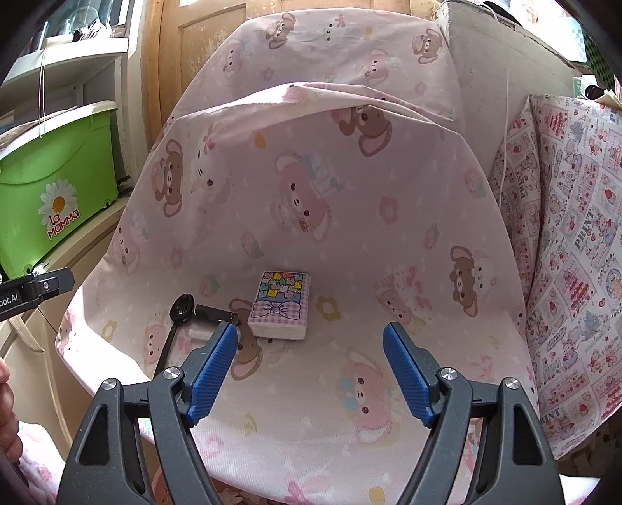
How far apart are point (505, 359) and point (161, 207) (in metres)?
0.46

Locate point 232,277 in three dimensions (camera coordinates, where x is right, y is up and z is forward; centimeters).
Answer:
(-9.5, -1.9, 28.1)

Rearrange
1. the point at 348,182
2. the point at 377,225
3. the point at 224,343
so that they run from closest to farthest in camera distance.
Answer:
the point at 224,343 → the point at 348,182 → the point at 377,225

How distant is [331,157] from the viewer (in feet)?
0.65

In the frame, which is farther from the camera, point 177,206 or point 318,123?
point 177,206

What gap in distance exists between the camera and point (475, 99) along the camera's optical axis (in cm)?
25.6

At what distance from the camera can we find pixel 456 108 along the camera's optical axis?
235 millimetres

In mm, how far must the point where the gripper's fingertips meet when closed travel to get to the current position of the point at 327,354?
96

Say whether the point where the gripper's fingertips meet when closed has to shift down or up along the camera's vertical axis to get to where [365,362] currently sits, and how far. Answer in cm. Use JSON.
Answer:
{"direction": "down", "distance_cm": 5.6}

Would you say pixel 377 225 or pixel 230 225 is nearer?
pixel 377 225

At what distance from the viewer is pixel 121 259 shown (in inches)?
10.11

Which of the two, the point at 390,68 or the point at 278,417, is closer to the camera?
the point at 278,417

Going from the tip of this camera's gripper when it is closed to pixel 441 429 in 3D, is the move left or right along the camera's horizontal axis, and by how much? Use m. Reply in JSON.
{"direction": "right", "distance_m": 0.034}

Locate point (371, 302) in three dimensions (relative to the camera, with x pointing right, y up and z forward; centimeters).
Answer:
(6.9, -4.6, 26.4)

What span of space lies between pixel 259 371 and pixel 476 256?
0.896 feet

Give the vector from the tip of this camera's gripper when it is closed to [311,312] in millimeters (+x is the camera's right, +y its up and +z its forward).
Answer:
(0, -17, 123)

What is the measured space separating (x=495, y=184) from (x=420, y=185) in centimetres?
26.5

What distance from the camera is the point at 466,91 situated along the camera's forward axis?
25.4 centimetres

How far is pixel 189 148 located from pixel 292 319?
22.2 centimetres

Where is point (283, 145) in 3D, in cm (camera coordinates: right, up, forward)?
(-2.6, 11.1, 20.7)

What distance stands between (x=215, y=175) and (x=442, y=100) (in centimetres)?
31.3

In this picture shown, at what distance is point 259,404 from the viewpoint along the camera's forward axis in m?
0.17

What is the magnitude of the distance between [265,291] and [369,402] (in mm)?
143

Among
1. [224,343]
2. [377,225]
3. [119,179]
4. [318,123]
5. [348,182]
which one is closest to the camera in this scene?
[224,343]

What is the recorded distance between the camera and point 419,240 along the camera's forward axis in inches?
9.27

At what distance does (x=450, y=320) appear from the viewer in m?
0.24

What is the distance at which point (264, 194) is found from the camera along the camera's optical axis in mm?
233
